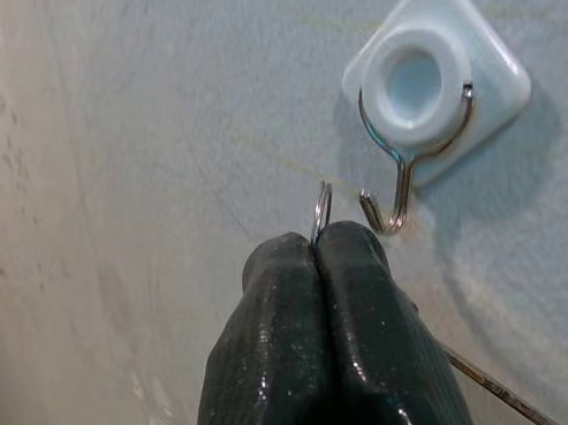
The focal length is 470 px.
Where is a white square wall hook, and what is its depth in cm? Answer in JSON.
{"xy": [436, 45], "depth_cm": 10.8}
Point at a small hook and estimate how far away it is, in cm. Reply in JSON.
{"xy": [384, 226], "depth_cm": 13.7}
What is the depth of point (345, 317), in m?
0.067
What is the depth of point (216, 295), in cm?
21.8
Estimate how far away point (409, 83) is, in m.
0.118
